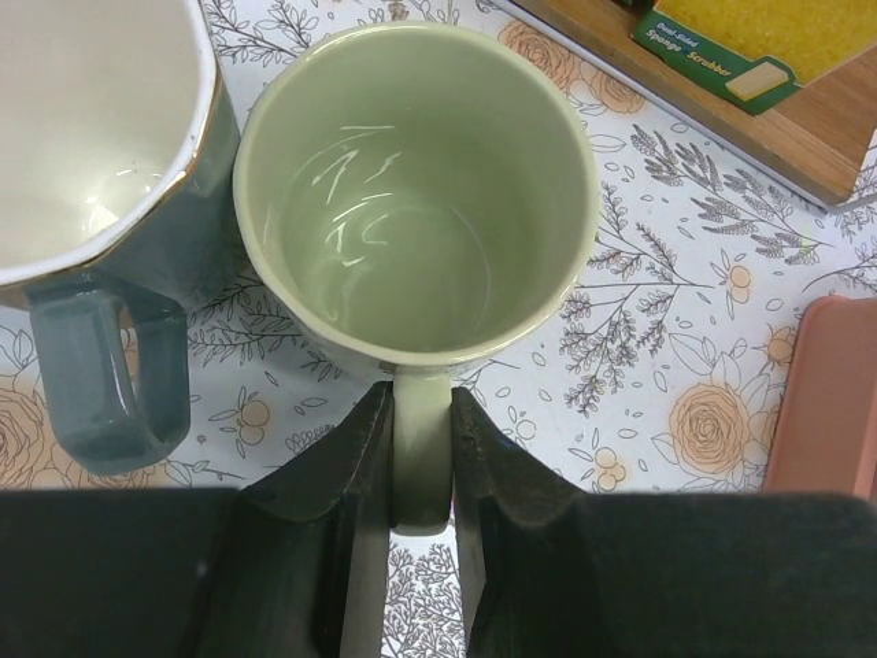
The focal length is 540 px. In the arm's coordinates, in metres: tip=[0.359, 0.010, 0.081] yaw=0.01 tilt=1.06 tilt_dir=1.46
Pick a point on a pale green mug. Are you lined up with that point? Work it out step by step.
Pale green mug: pixel (415, 192)
Where the gripper would land if it went straight down: (422, 398)
Error right in the picture ≈ 0.001 m
Error up in the picture ≈ 0.069 m
Picture right, in the arm's axes = (cos(yaw), sin(yaw)) = (cos(0.01), sin(0.01)) = (1.000, 0.010)
Picture up, in the arm's axes = (-sin(yaw), cos(yaw)) = (-0.010, 1.000)
Move = error right × picture right + error up × picture up = 0.001 × (1.000, 0.010) + 0.069 × (-0.010, 1.000) = (0.000, 0.069) m
Goal = tip + move = (0.359, 0.010) + (0.000, 0.069) = (0.359, 0.079) m
Length of the move = √(0.000² + 0.069²) = 0.069 m
Lined up (within 0.02 m)? 0.069 ≥ 0.02, so no
